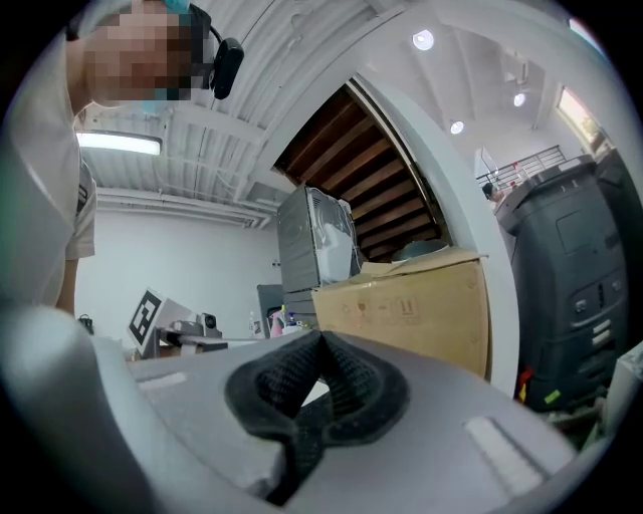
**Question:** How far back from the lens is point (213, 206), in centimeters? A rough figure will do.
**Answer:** 211 cm

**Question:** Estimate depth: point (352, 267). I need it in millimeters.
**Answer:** 1163 mm

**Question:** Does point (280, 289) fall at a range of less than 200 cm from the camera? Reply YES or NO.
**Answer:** NO

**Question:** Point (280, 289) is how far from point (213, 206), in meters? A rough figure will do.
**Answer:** 1.81 m

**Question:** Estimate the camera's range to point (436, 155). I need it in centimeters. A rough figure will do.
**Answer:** 45 cm

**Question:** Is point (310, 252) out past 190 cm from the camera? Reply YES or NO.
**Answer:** NO

